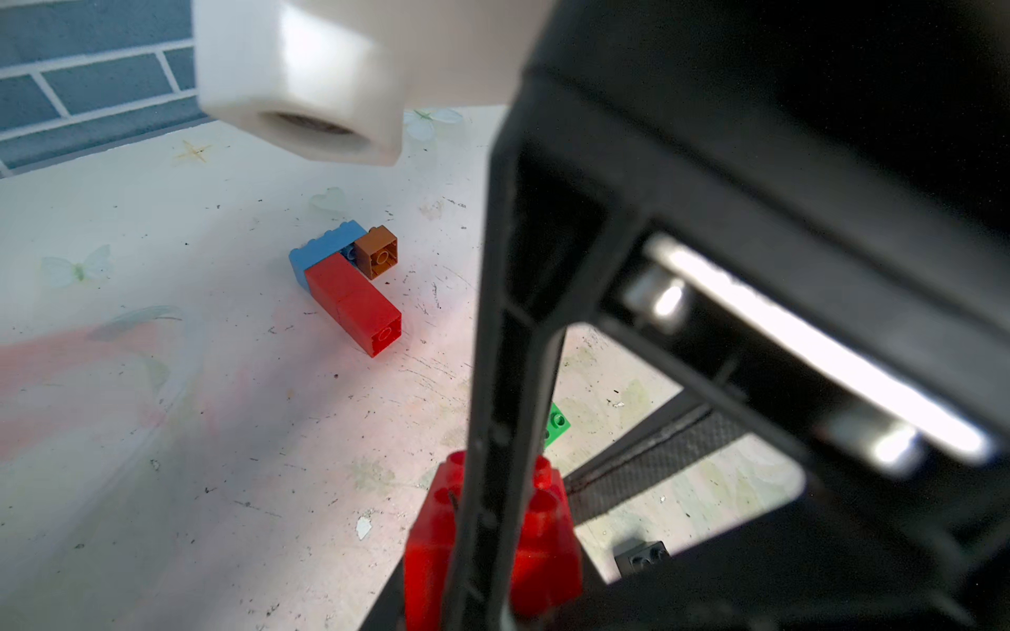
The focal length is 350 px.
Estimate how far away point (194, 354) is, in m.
0.258
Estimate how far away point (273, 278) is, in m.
0.299
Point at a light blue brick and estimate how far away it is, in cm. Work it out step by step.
Location: (338, 240)
Opposite edges: (294, 273), (363, 229)
Size in the image = sqrt((363 - 294)^2 + (273 - 229)^2) = 82 px
Physical size: about 6.4 cm
Depth = focal length * physical size / size in the image = 350 * 6.4 / 82 = 27.3 cm
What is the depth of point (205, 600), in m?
0.200
